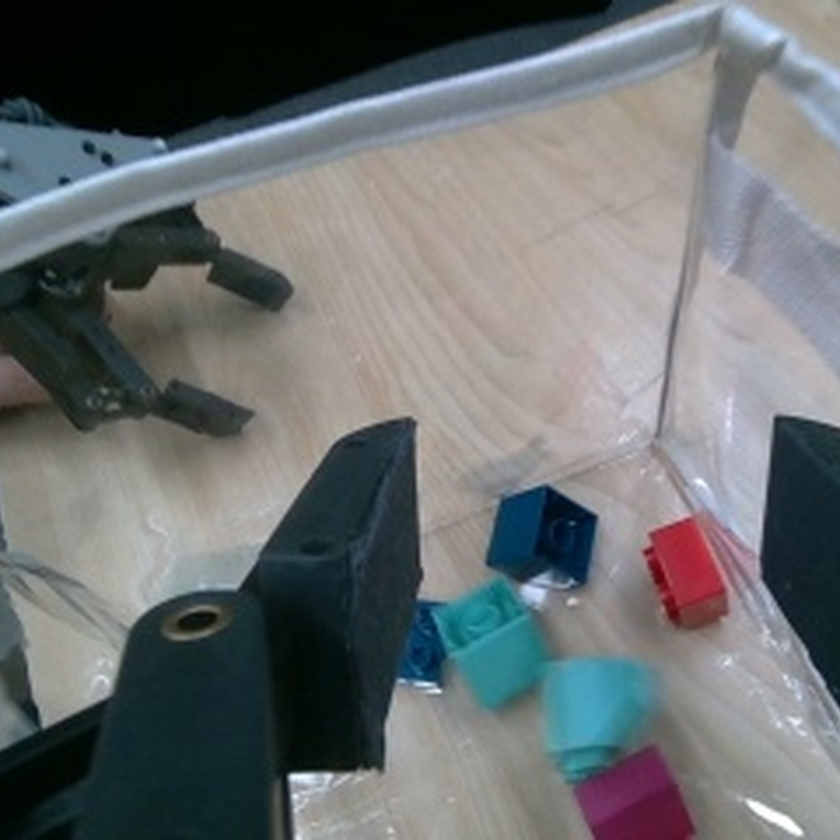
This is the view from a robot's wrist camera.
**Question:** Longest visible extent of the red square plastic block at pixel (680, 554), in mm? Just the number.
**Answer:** 37

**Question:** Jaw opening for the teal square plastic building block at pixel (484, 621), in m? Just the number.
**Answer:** 0.032

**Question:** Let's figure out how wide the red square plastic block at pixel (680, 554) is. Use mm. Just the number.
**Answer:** 24

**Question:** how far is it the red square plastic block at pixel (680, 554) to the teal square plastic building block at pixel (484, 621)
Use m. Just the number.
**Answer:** 0.078

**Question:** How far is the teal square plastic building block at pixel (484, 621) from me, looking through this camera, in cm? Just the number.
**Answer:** 28.8

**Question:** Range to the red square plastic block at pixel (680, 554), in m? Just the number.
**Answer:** 0.282

